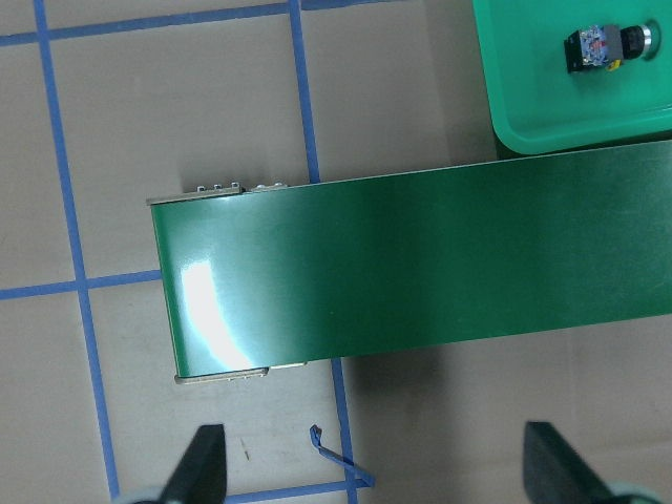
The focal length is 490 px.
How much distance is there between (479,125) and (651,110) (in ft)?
0.552

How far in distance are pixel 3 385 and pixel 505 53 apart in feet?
1.947

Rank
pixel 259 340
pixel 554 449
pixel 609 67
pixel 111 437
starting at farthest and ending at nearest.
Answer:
pixel 111 437 > pixel 609 67 > pixel 259 340 > pixel 554 449

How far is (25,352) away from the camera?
1.576ft

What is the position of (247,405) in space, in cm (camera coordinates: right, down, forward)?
(-9.4, 15.6, 49.0)

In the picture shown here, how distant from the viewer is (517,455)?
0.502 metres

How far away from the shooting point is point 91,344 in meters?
0.482

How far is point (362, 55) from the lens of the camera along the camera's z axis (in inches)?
18.44

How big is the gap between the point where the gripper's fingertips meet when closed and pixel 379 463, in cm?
37.4

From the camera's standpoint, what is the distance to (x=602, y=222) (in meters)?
0.411

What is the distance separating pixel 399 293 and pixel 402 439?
0.590ft

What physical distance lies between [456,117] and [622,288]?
8.50 inches

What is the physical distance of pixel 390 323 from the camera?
41.2 centimetres

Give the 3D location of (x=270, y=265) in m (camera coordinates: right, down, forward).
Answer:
(-0.059, 0.011, 0.406)

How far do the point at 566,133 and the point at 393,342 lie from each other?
25.1 cm

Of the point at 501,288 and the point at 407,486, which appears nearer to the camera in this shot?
the point at 501,288

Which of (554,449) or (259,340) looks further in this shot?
(259,340)

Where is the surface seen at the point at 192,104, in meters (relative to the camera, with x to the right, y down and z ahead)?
(-0.142, -0.142, 0.467)

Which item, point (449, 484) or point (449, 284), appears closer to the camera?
point (449, 284)

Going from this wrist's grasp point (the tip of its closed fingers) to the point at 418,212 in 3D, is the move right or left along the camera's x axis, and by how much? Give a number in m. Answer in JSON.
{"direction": "right", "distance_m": 0.053}

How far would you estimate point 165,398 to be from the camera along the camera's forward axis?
48.7cm

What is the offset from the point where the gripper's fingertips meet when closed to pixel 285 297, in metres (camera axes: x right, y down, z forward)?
(-0.058, -0.020, 0.247)

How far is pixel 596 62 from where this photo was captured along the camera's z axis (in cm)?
44.4

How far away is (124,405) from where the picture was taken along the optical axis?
1.597 ft

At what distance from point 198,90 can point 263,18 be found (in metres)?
0.092

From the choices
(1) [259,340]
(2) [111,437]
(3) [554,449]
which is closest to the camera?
(3) [554,449]

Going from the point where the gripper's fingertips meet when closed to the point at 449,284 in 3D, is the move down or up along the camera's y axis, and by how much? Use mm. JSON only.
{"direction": "up", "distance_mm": 31}
